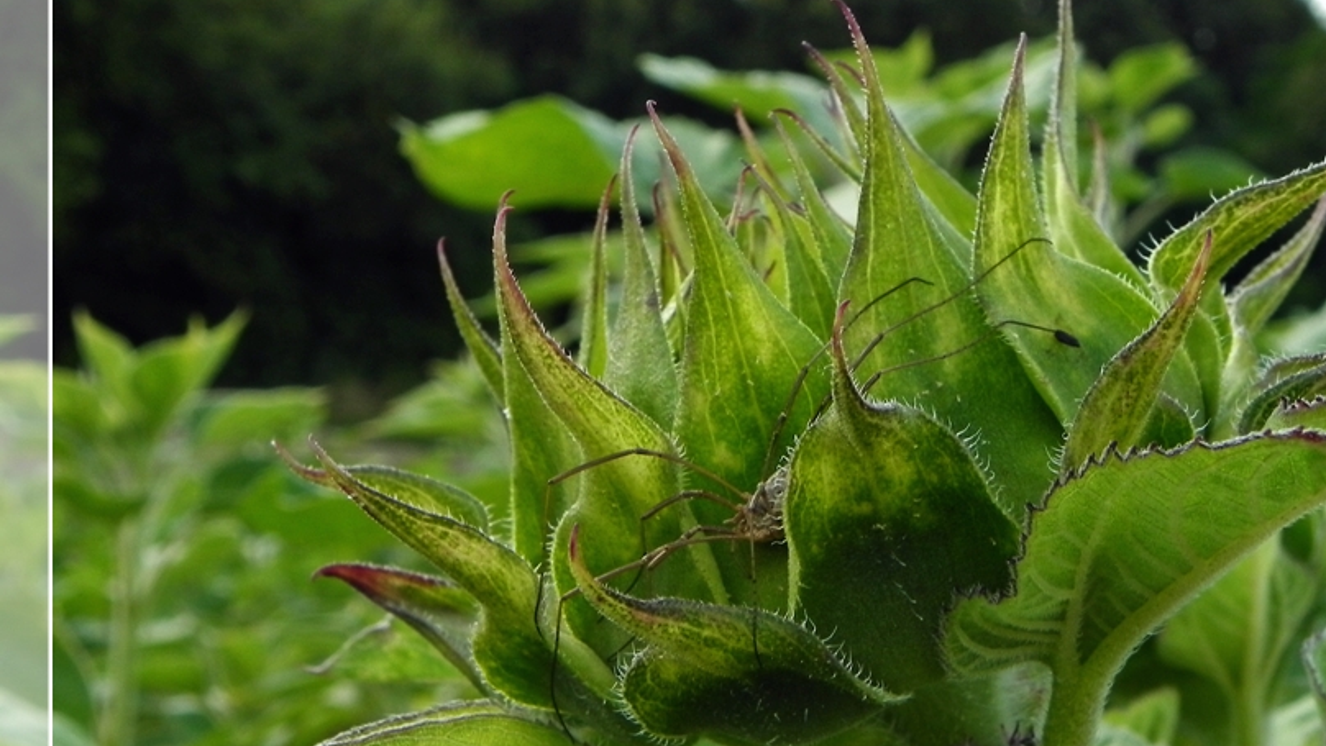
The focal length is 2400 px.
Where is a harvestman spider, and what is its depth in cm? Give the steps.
Pixel: (773, 489)
Opposite edges: (537, 630), (1046, 241)
Apparent size = √((1046 - 537)² + (630 - 241)²) = 641 px
Physical size ≈ 5.8 cm
Depth = focal length × physical size / apparent size = 2400 × 5.8 / 641 = 21.7 cm
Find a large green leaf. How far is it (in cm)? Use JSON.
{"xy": [1188, 523], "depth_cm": 21.0}
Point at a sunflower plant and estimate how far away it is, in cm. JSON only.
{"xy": [967, 594], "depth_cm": 21.6}
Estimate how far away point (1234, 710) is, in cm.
35.0
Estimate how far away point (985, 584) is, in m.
0.217
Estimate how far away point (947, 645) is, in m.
0.221
